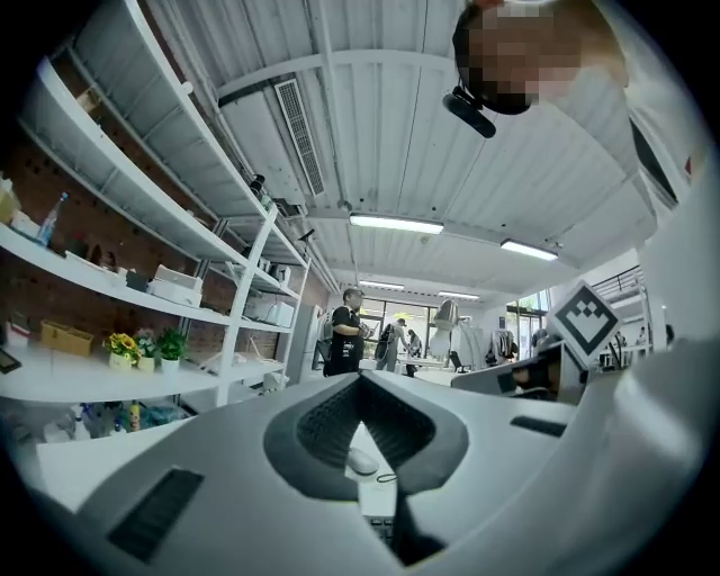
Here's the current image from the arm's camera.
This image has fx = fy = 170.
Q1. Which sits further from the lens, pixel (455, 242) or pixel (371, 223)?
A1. pixel (455, 242)

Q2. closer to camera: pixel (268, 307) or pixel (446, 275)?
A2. pixel (268, 307)

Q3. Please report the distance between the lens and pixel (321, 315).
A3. 3.15 meters

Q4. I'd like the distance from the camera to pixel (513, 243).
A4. 1.88 meters

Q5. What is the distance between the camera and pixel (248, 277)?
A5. 1.08 meters

